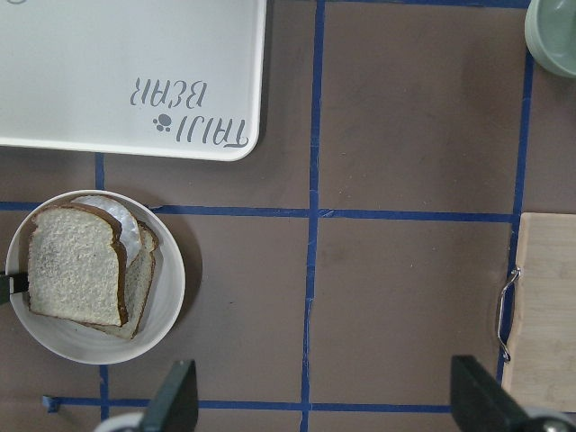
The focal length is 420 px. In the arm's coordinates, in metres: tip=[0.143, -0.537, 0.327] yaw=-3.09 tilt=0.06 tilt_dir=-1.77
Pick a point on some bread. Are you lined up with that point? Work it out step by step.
Bread: pixel (76, 254)
Going straight down, the gripper lands at: (297, 250)
Error right in the image ≈ -0.235 m
Error up in the image ≈ 0.006 m
Image right, in the arm's axes = (cos(yaw), sin(yaw)) = (cos(-3.09), sin(-3.09)) = (-0.999, -0.052)
Image up, in the arm's axes = (-sin(yaw), cos(yaw)) = (0.052, -0.999)
Move = error right × image right + error up × image up = -0.235 × (-0.999, -0.052) + 0.006 × (0.052, -0.999) = (0.235, 0.006) m
Goal = tip + move = (0.143, -0.537) + (0.235, 0.006) = (0.378, -0.531) m
Length of the move = √(0.235² + 0.006²) = 0.235 m
Lined up (within 0.02 m)? 0.235 ≥ 0.02, so no
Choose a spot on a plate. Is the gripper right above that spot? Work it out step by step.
Plate: pixel (81, 344)
Going straight down, the gripper lands at: (297, 250)
Error right in the image ≈ -0.254 m
Error up in the image ≈ -0.105 m
Image right, in the arm's axes = (cos(yaw), sin(yaw)) = (cos(-3.09), sin(-3.09)) = (-0.999, -0.052)
Image up, in the arm's axes = (-sin(yaw), cos(yaw)) = (0.052, -0.999)
Move = error right × image right + error up × image up = -0.254 × (-0.999, -0.052) + (-0.105) × (0.052, -0.999) = (0.248, 0.118) m
Goal = tip + move = (0.143, -0.537) + (0.248, 0.118) = (0.391, -0.419) m
Length of the move = √(0.248² + 0.118²) = 0.275 m
Lined up (within 0.02 m)? 0.275 ≥ 0.02, so no
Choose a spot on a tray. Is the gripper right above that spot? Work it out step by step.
Tray: pixel (132, 76)
Going straight down, the gripper lands at: (297, 250)
Error right in the image ≈ -0.179 m
Error up in the image ≈ 0.198 m
Image right, in the arm's axes = (cos(yaw), sin(yaw)) = (cos(-3.09), sin(-3.09)) = (-0.999, -0.052)
Image up, in the arm's axes = (-sin(yaw), cos(yaw)) = (0.052, -0.999)
Move = error right × image right + error up × image up = -0.179 × (-0.999, -0.052) + 0.198 × (0.052, -0.999) = (0.189, -0.188) m
Goal = tip + move = (0.143, -0.537) + (0.189, -0.188) = (0.332, -0.725) m
Length of the move = √(0.189² + (-0.188)²) = 0.267 m
Lined up (within 0.02 m)? 0.267 ≥ 0.02, so no
